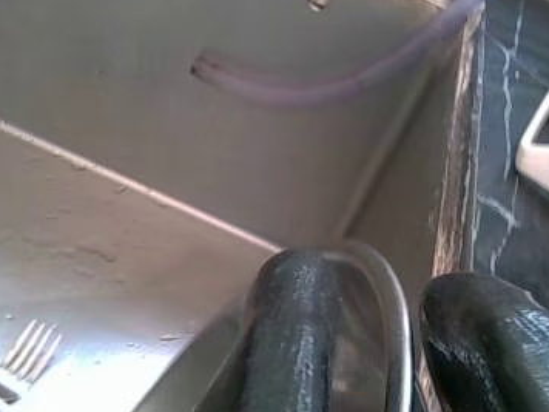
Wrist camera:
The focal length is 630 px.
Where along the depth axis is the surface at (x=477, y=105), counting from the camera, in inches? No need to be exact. About 10 in
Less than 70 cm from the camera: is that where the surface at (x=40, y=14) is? Yes
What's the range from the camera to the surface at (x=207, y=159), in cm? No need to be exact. About 45 cm
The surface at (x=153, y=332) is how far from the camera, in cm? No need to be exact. About 40 cm
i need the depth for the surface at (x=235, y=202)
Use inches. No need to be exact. About 18 in
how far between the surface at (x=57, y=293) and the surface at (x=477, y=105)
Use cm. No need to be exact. About 29 cm
